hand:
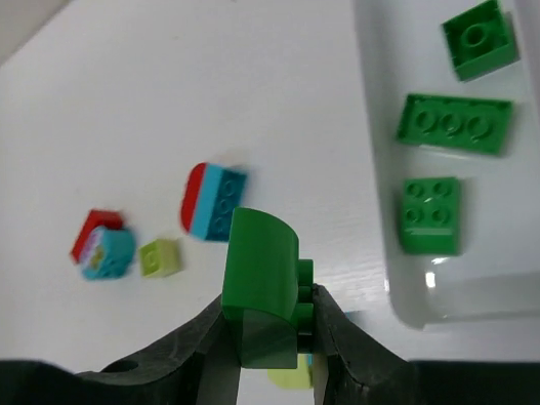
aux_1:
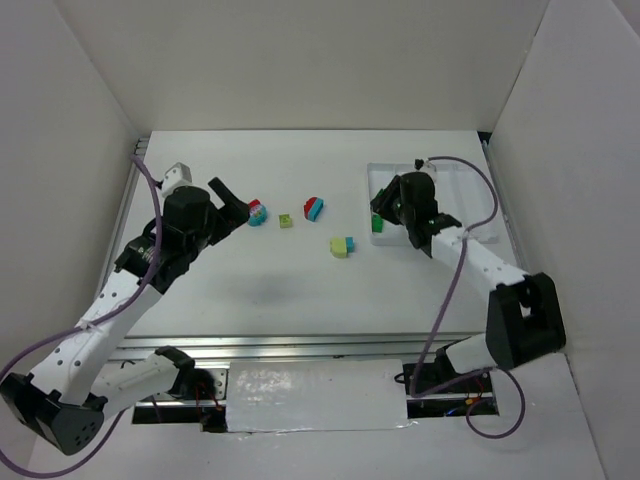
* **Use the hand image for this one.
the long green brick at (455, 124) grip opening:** 1.3 in.
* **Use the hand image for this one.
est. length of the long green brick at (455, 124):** 2.5 in.
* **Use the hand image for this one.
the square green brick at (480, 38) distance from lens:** 9.3 in.
